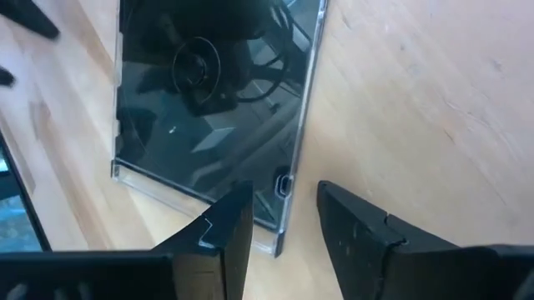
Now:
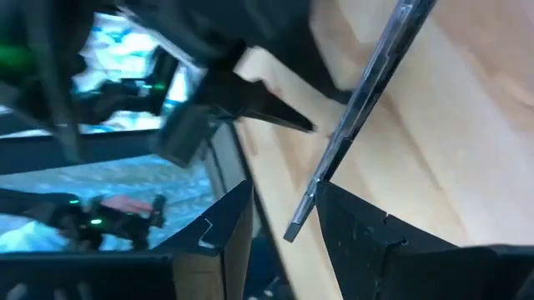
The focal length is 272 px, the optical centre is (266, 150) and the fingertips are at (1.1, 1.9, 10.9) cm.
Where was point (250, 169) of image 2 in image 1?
[32, 206]
